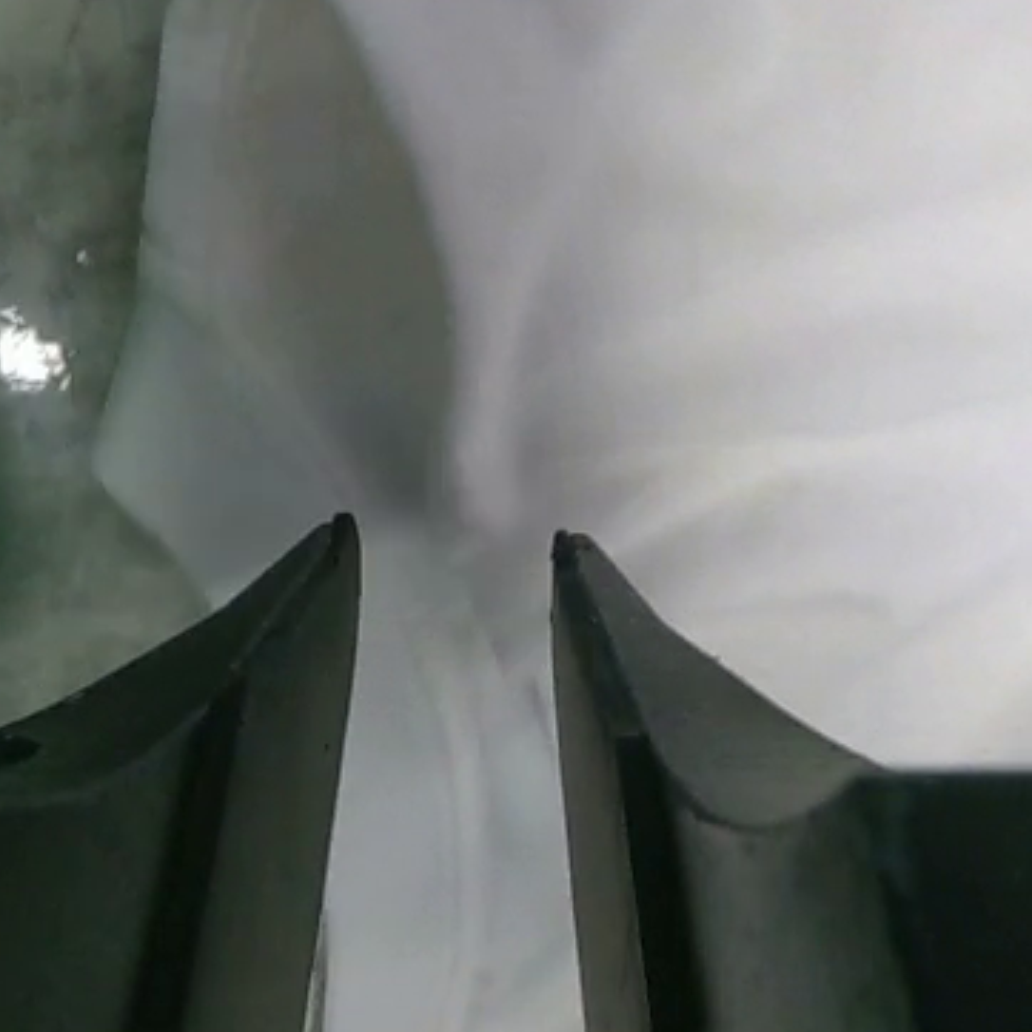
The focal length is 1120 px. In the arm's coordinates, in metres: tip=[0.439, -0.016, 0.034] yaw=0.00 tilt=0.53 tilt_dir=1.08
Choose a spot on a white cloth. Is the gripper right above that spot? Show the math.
White cloth: at (905, 249)
Spot straight below the gripper: (431, 505)
Error right in the image: about 0.070 m
Error up in the image: about 0.034 m
Image right, in the arm's axes = (cos(yaw), sin(yaw)) = (cos(0.00), sin(0.00)) = (1.000, 0.000)
Image up, in the arm's axes = (-sin(yaw), cos(yaw)) = (0.000, 1.000)
Move = error right * image right + error up * image up = 0.070 * (1.000, 0.000) + 0.034 * (0.000, 1.000) = (0.070, 0.034) m
Target = tip + move = (0.439, -0.016) + (0.070, 0.034) = (0.509, 0.018) m
Length of the move = sqrt(0.070^2 + 0.034^2) = 0.078 m
Lined up (within 0.02 m)? 0.078 >= 0.02, so no
